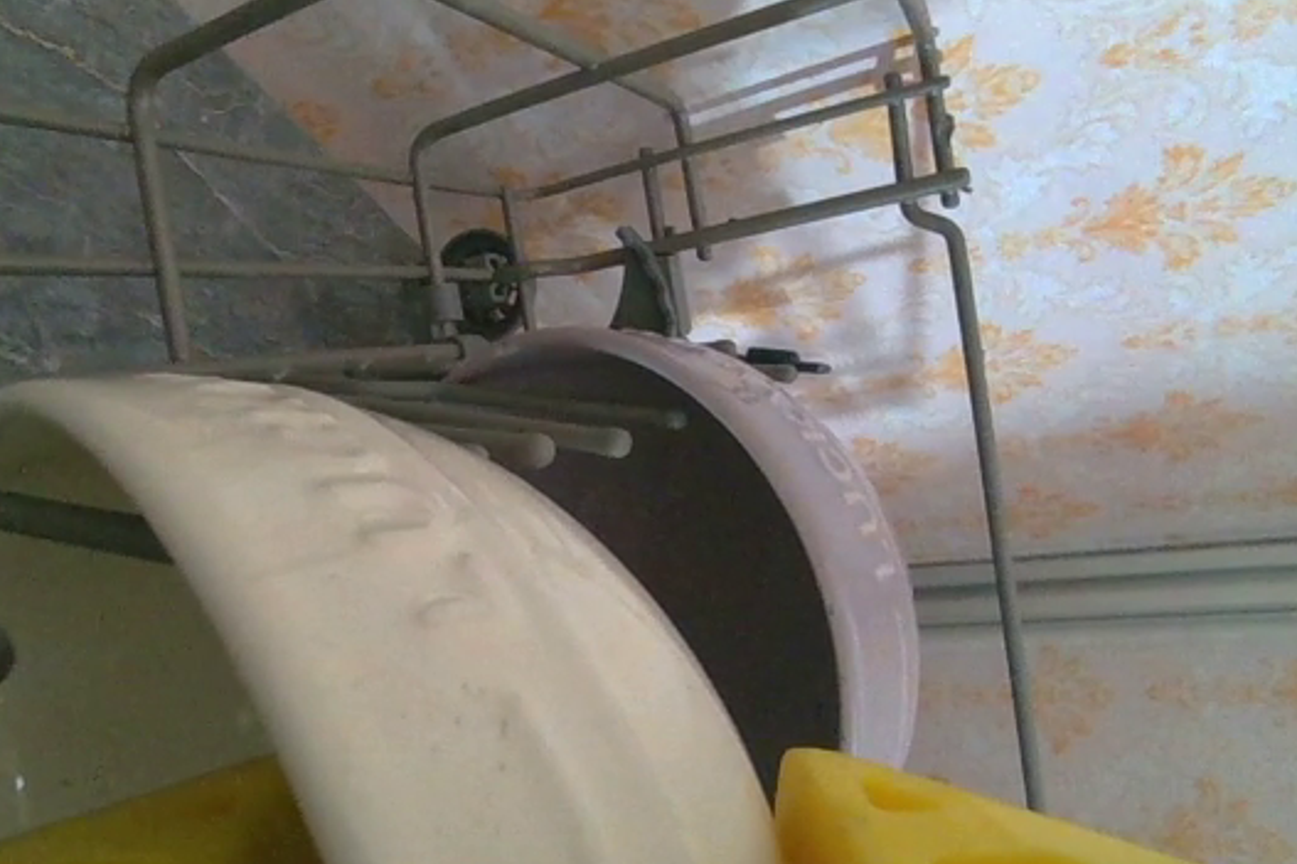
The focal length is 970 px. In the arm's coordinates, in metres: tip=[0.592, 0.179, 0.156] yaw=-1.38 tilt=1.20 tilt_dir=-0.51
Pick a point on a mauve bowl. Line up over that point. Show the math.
Mauve bowl: at (847, 567)
Where the gripper would land: (90, 789)
Gap right in the image ~ 0.054 m
Gap up in the image ~ 0.030 m
Image right, in the arm's axes = (cos(yaw), sin(yaw)) = (cos(-1.38), sin(-1.38)) = (0.190, -0.982)
Image up, in the arm's axes = (-sin(yaw), cos(yaw)) = (0.982, 0.190)
Move = gap right * image right + gap up * image up = 0.054 * (0.190, -0.982) + 0.030 * (0.982, 0.190) = (0.040, -0.047) m
Target = tip + move = (0.592, 0.179) + (0.040, -0.047) = (0.632, 0.132) m
Length of the move = sqrt(0.040**2 + (-0.047)**2) = 0.062 m
Already lined up (within 0.02 m)? 0.062 >= 0.02, so no
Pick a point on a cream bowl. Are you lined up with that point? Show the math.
Cream bowl: at (490, 665)
Where the gripper would land: (90, 789)
Gap right in the image ~ -0.036 m, after correcting for the viewing angle (in raw pixels, the point is right of the landing spot)
Gap up in the image ~ 0.008 m
Image right, in the arm's axes = (cos(yaw), sin(yaw)) = (cos(-1.38), sin(-1.38)) = (0.190, -0.982)
Image up, in the arm's axes = (-sin(yaw), cos(yaw)) = (0.982, 0.190)
Move = gap right * image right + gap up * image up = -0.036 * (0.190, -0.982) + 0.008 * (0.982, 0.190) = (0.001, 0.037) m
Target = tip + move = (0.592, 0.179) + (0.001, 0.037) = (0.593, 0.216) m
Length of the move = sqrt(0.001**2 + 0.037**2) = 0.037 m
Lined up (within 0.02 m)? 0.037 >= 0.02, so no
